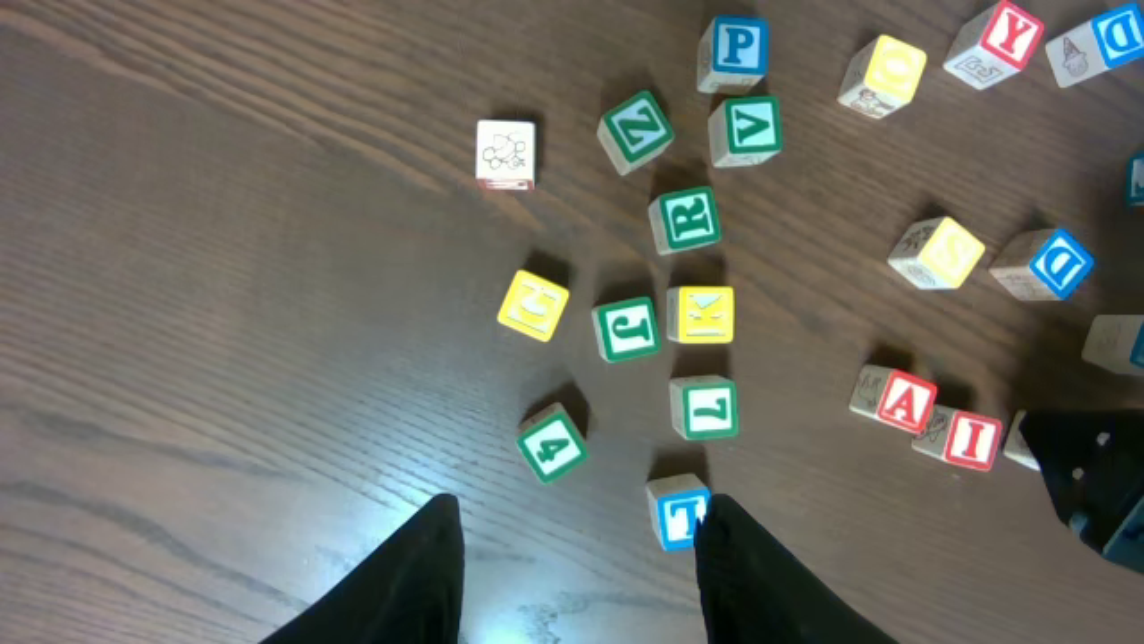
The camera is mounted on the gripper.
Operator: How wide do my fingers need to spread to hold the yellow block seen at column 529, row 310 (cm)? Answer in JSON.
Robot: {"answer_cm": 3.1}
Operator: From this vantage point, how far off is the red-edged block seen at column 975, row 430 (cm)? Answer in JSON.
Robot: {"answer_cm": 32.5}
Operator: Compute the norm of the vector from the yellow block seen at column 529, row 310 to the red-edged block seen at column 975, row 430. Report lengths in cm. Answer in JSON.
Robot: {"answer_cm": 25.9}
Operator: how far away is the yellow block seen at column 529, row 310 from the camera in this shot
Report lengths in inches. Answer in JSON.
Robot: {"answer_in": 12.0}
